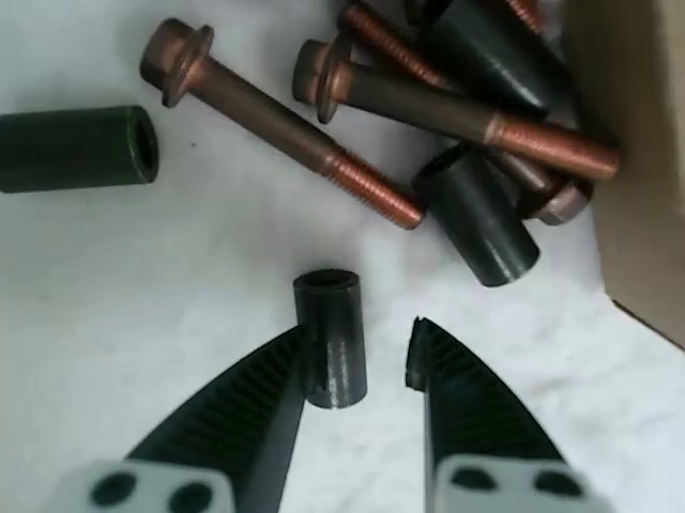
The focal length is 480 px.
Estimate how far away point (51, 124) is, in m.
0.12
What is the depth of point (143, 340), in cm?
14.3
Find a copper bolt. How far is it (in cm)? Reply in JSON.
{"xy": [279, 133], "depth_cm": 12.2}
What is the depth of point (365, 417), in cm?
15.8
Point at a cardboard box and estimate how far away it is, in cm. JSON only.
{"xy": [642, 160], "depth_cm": 11.7}
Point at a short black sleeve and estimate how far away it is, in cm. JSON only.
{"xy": [330, 332], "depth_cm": 13.6}
